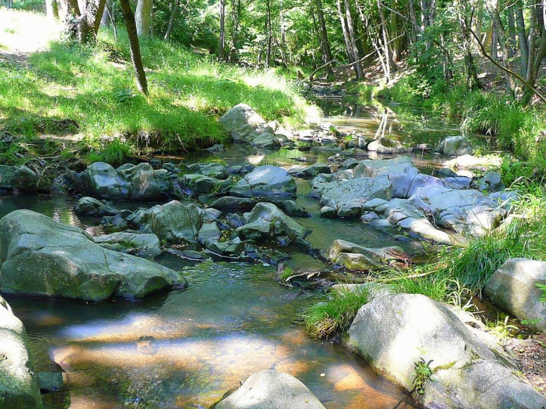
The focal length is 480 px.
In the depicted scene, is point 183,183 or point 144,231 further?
point 183,183

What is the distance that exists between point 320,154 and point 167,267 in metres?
7.62

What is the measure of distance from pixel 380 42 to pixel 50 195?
2573cm

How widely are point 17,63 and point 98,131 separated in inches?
206

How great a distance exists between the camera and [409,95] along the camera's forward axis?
2300 centimetres

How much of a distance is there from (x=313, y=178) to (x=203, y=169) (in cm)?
223

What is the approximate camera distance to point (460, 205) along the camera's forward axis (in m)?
7.23

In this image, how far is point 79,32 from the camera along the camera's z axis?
14.8 m

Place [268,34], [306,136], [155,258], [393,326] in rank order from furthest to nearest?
[268,34]
[306,136]
[155,258]
[393,326]

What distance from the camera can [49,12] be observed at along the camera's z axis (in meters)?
17.6

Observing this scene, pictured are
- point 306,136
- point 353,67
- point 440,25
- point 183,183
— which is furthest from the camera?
point 353,67

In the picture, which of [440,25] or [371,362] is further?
[440,25]

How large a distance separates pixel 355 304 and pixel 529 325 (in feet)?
4.39

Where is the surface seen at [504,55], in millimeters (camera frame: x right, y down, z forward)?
(7449, -4792, 15383)

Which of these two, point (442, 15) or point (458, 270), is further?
point (442, 15)

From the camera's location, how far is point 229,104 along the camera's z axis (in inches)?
551

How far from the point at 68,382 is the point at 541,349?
3.24 meters

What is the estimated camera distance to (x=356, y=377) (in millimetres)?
3281

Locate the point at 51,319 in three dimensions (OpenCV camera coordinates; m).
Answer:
(-1.81, 0.94, 3.91)

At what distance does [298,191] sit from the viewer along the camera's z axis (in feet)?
28.7

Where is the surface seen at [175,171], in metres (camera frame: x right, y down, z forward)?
(-1.83, -0.62, 9.01)

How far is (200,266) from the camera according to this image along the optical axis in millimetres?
5285

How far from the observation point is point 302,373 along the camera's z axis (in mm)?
3334
